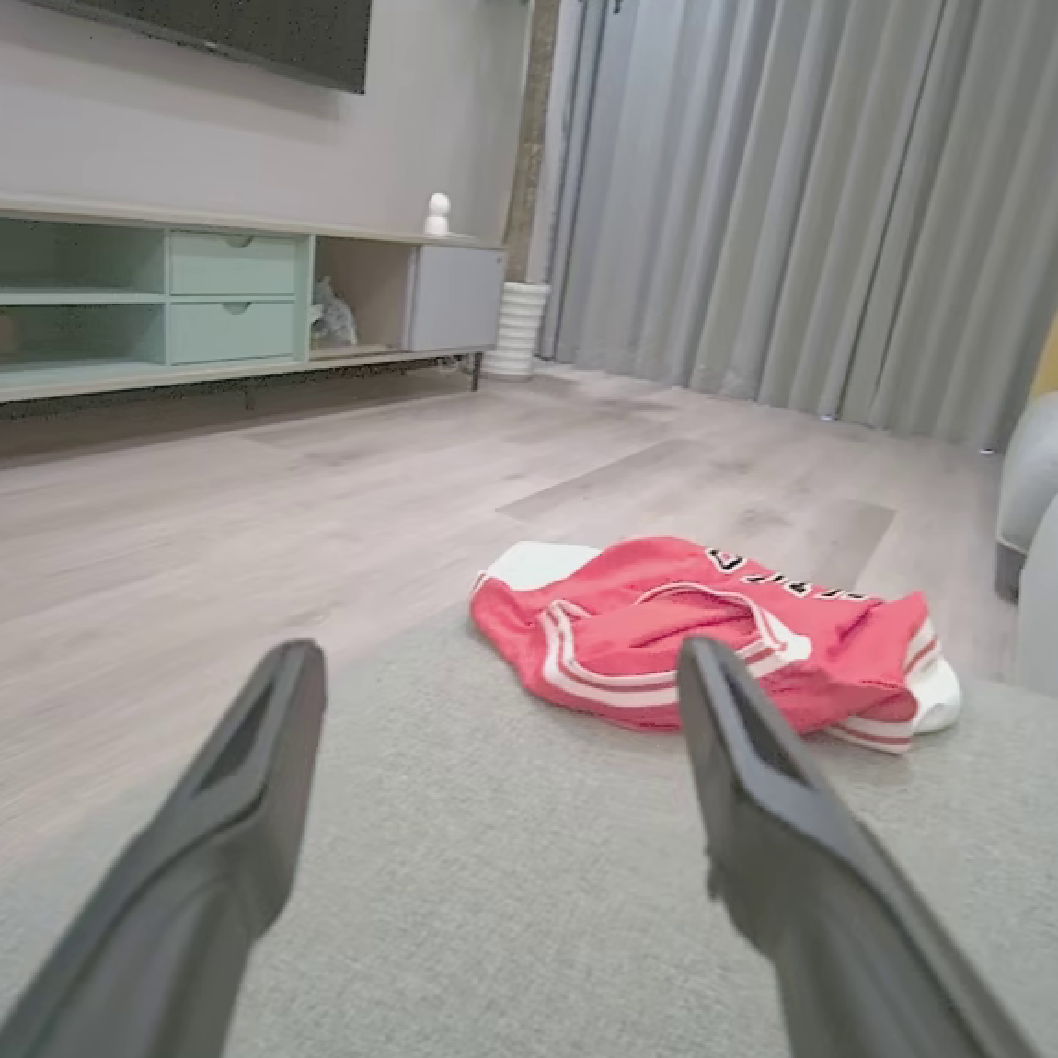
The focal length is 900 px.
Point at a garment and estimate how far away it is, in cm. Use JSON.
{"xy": [621, 613], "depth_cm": 45.6}
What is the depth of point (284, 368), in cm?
228.5
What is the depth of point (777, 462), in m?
2.69
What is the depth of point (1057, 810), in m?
0.36
